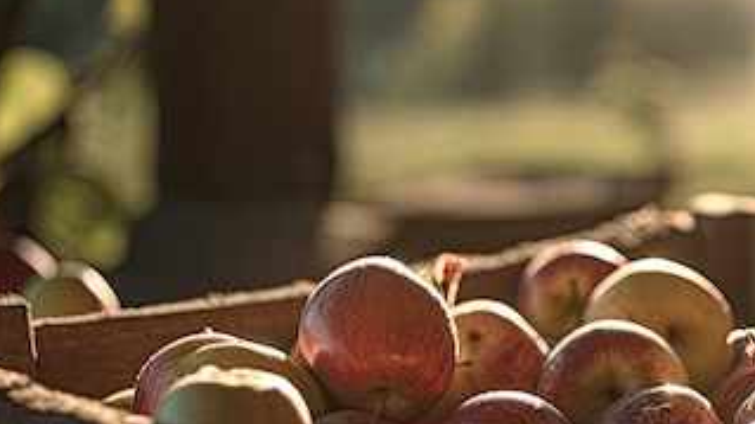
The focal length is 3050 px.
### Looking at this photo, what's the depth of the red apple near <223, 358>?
The red apple near <223, 358> sits about 4.3 ft away.

